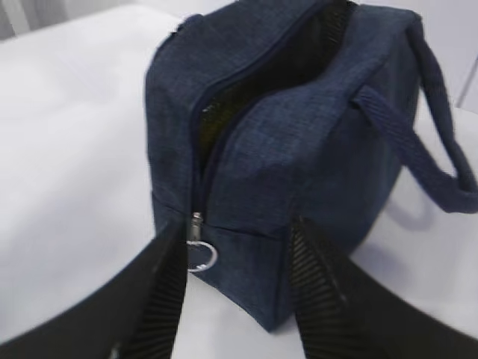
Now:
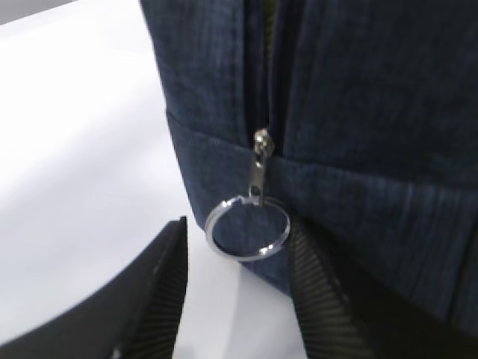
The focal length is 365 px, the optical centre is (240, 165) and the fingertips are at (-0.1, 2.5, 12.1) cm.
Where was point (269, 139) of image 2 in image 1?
[201, 216]
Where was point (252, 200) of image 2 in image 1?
[194, 243]
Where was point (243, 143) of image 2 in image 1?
[188, 215]
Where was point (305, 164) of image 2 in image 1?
[216, 228]
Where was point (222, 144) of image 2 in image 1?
[179, 214]
